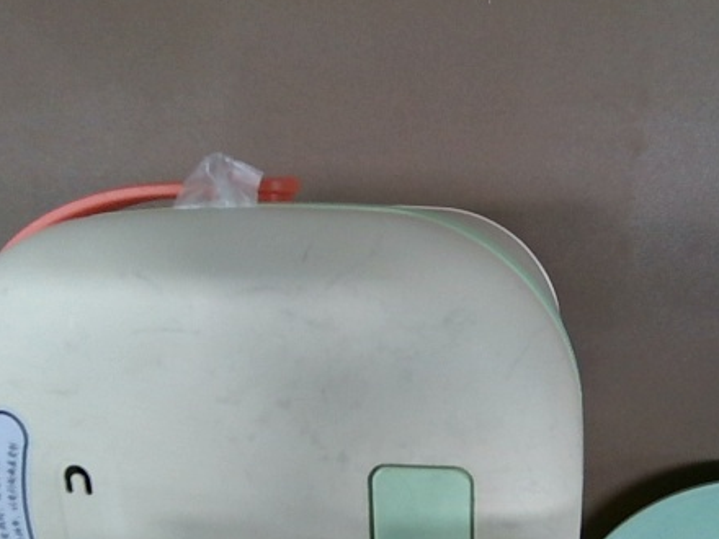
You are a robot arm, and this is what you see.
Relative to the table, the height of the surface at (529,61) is 0.0 cm.
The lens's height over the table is 32.2 cm.
